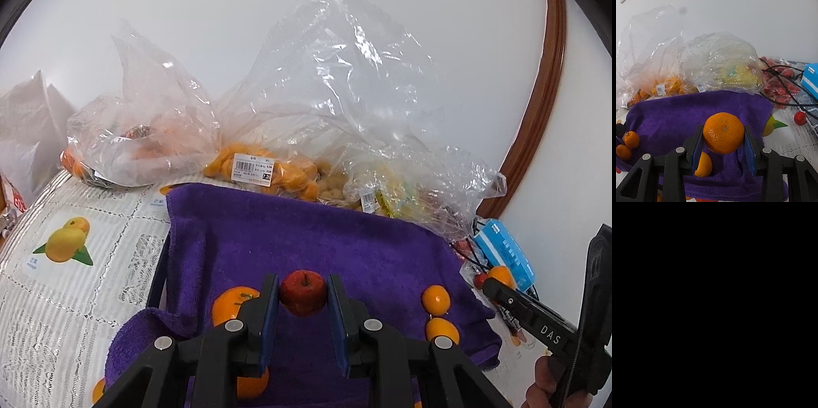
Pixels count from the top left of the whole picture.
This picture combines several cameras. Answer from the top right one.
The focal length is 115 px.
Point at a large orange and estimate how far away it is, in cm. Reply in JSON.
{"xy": [723, 132], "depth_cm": 9.9}
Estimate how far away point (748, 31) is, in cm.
33.0
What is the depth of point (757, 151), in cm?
7.5
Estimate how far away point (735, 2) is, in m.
0.270
